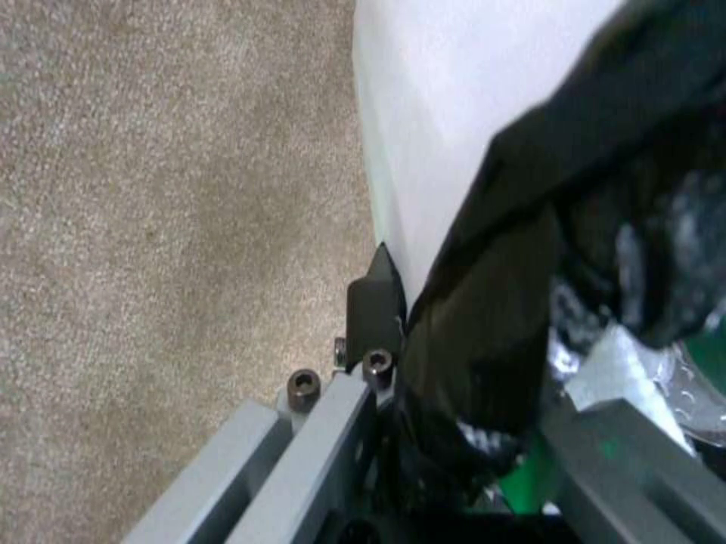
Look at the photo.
Of the black bag at x=484, y=333 and the point at x=397, y=304, the camera is closer to the black bag at x=484, y=333.
A string stretched from the point at x=73, y=436 to the black bag at x=484, y=333 would measure 29.0 cm.
When the point at x=29, y=44 and the point at x=91, y=496 are compared by camera distance, the farther is the point at x=91, y=496.
The point at x=119, y=214 sits 24.3 cm from the camera.
The distance from the camera to the point at x=43, y=186 comes out to 21.6 cm.
The point at x=73, y=436 appears at a camera distance of 24.4 cm.
